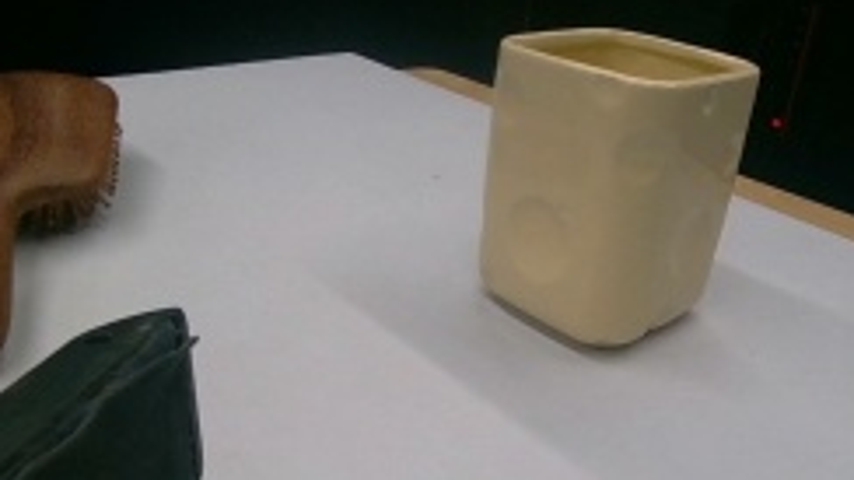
[INFO] the cup located at (x=621, y=103) physical width: 9.6 centimetres
[INFO] camera-to-hairbrush located at (x=12, y=159) distance: 33.2 centimetres
